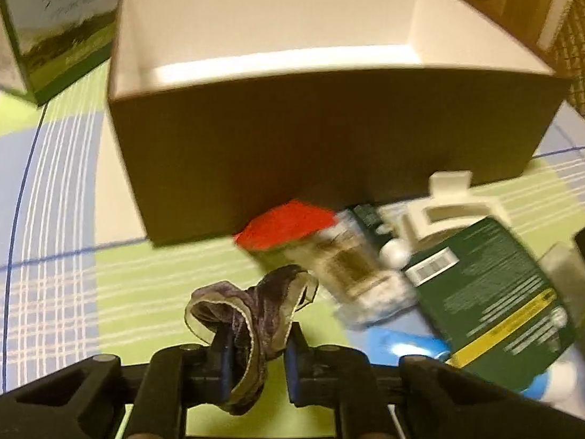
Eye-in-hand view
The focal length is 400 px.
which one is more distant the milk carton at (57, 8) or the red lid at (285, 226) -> milk carton
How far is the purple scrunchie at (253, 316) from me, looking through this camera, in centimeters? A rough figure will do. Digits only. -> 13
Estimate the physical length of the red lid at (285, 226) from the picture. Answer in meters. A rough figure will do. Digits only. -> 0.06
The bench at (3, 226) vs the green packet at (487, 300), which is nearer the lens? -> green packet
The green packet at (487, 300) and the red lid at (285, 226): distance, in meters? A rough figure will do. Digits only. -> 0.13
